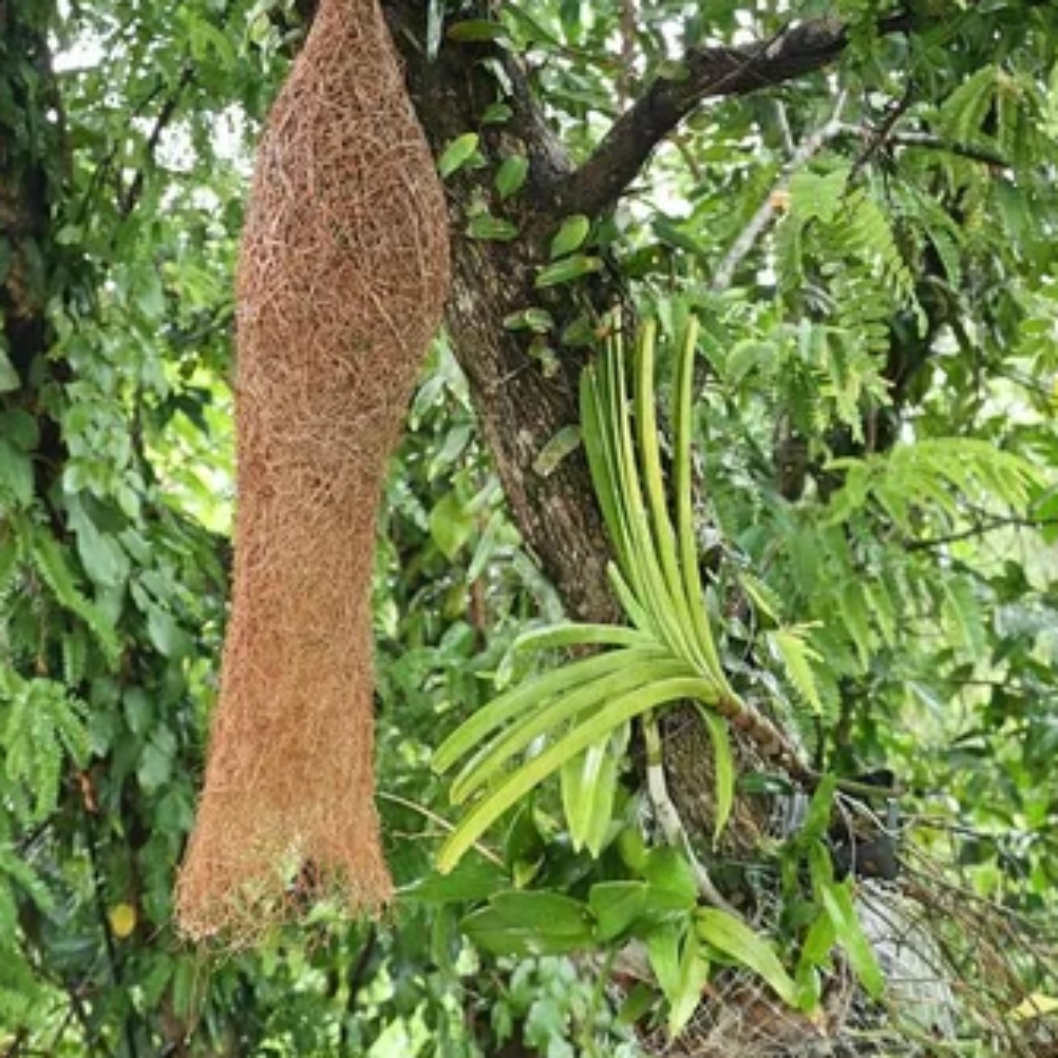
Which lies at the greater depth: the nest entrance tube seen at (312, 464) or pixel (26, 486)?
pixel (26, 486)
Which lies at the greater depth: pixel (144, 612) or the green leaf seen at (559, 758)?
pixel (144, 612)
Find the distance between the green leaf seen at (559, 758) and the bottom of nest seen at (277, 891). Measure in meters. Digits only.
0.19
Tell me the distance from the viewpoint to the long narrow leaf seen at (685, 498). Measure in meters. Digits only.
1.90
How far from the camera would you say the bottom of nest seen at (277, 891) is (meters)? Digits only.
1.70
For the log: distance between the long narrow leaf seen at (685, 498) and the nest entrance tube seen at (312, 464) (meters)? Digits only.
0.32
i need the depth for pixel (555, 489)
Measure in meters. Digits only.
1.94
